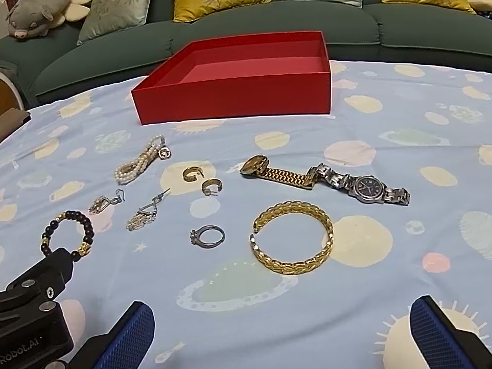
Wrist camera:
Q1. Loading items starting from the right side of the image, is the silver watch at column 365, row 189 loaded before or after the gold cuff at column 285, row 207?
A1. before

Q2. Suppose I rotate this shot 90° counterclockwise to make it portrait. Will the gold cuff sit lower or higher in the frame than the silver watch at column 365, row 189?
A2. lower

